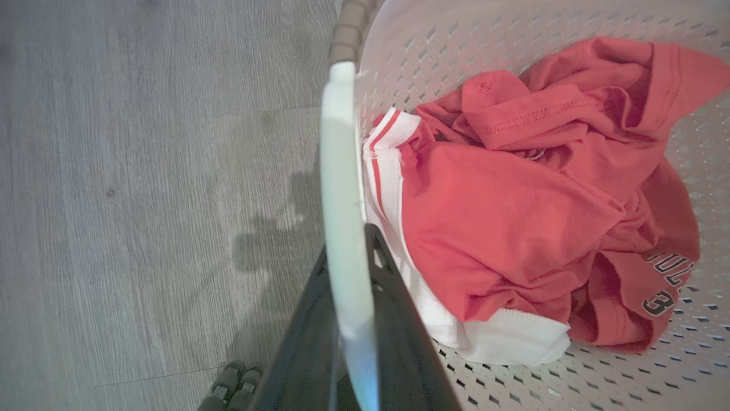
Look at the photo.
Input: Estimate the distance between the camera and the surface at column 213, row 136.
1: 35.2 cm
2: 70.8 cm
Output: 1
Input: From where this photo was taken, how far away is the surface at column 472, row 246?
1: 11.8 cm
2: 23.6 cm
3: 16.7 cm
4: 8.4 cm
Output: 3
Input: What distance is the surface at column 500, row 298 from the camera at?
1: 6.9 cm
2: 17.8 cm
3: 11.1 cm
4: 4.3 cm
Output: 2
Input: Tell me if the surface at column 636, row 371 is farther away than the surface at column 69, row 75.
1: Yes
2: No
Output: 2
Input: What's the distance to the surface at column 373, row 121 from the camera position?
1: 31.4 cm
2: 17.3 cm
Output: 2
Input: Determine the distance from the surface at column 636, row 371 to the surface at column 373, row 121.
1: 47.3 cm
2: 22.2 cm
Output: 2
